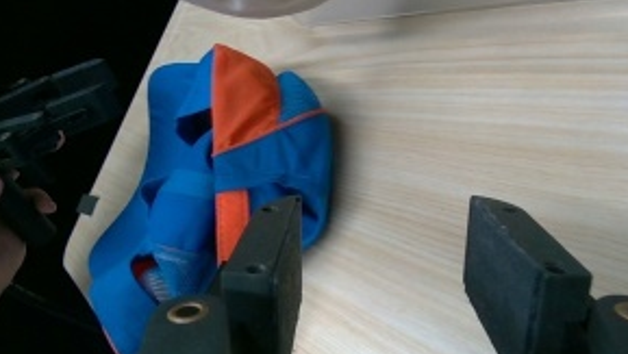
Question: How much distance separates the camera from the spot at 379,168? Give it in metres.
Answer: 0.218 metres.

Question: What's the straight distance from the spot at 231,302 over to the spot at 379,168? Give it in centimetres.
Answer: 15.3 centimetres.

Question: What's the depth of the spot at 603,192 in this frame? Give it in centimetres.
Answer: 14.4 centimetres.

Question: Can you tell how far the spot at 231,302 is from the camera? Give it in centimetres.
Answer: 7.2 centimetres.

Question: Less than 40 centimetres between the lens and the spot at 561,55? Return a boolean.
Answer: True

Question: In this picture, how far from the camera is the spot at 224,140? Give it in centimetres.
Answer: 22.7 centimetres.

